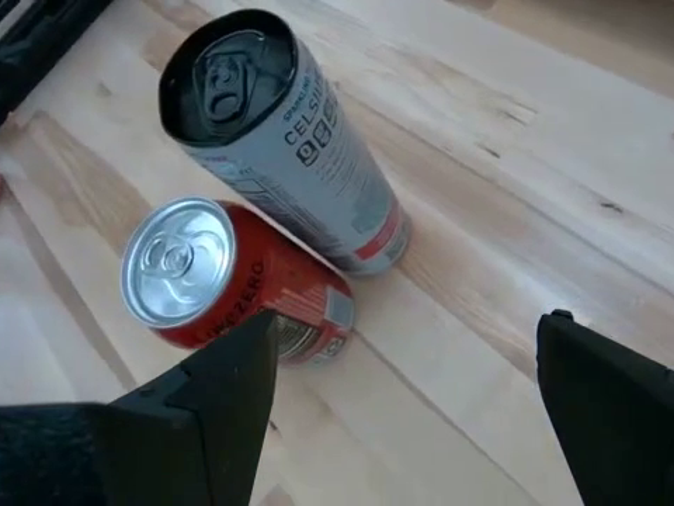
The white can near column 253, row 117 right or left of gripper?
Left.
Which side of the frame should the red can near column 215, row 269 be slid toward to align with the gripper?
Right.
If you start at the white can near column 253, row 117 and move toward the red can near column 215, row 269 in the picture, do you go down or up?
Down.
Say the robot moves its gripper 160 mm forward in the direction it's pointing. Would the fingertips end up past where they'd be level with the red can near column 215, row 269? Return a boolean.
True
